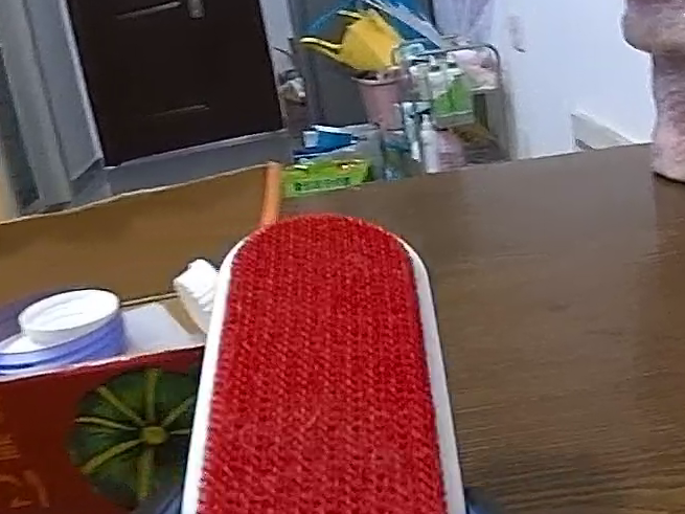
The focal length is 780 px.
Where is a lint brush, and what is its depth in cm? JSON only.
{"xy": [322, 432], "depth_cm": 13.8}
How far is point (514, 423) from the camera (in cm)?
29.4
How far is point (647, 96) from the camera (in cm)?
111.6
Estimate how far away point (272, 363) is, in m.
0.152
